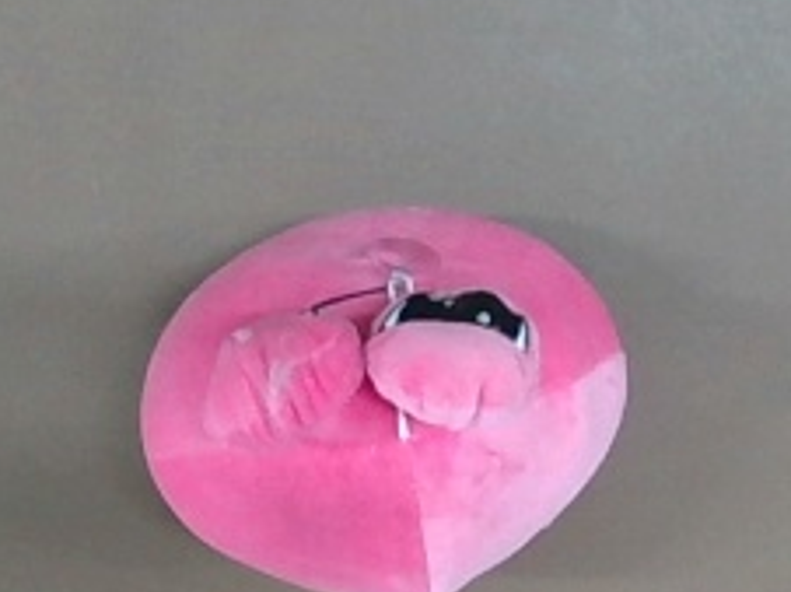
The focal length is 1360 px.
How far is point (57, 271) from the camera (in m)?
0.607
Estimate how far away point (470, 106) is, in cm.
59.5
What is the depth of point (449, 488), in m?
0.467
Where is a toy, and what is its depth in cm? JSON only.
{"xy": [386, 394], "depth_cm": 44.0}
